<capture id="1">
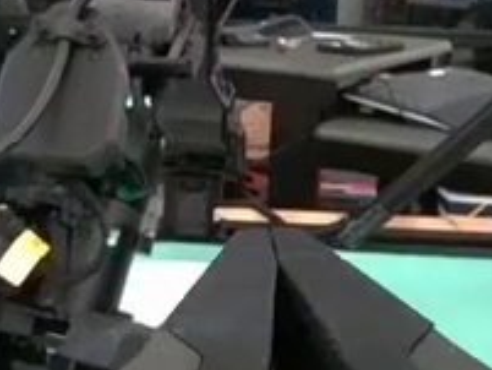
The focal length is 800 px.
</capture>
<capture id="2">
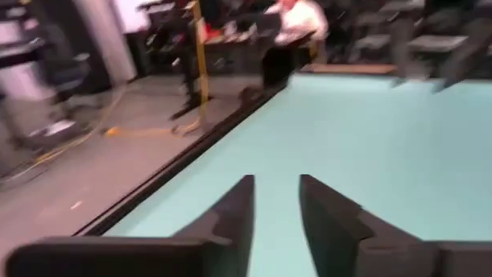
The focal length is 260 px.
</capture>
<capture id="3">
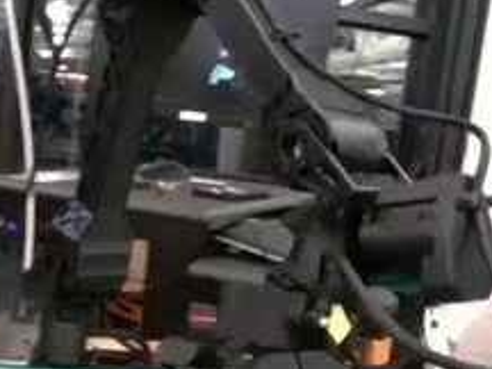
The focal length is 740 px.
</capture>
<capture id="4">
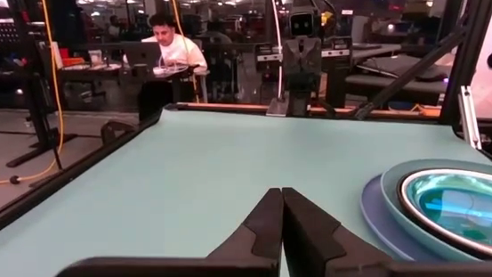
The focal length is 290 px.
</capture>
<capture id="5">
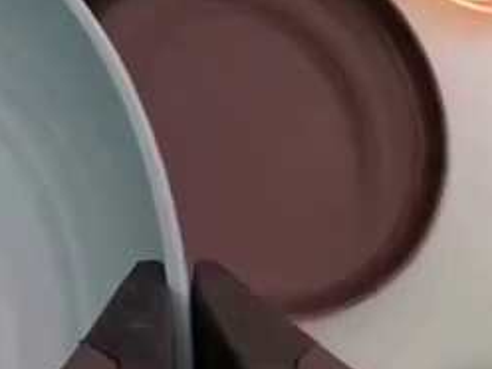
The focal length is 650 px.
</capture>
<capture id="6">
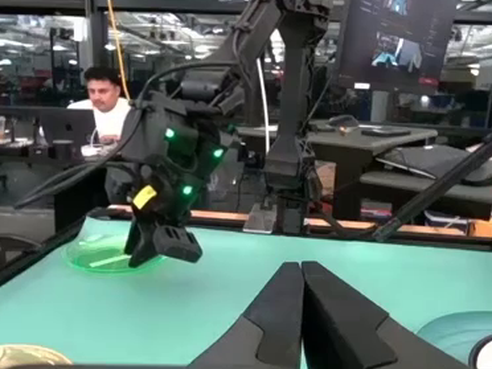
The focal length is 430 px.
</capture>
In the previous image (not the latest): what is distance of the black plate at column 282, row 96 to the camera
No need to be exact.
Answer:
323 millimeters
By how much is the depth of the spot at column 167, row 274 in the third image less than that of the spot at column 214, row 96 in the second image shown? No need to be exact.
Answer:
2091 millimeters
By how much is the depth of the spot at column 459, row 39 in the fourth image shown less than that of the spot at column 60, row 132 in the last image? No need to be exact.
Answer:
1599 millimeters
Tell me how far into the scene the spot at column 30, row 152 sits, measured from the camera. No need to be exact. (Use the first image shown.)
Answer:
341 millimeters
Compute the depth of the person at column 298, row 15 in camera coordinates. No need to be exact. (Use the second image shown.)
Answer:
2312 millimeters
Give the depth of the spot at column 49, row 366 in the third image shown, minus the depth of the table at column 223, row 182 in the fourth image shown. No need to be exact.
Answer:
274 millimeters
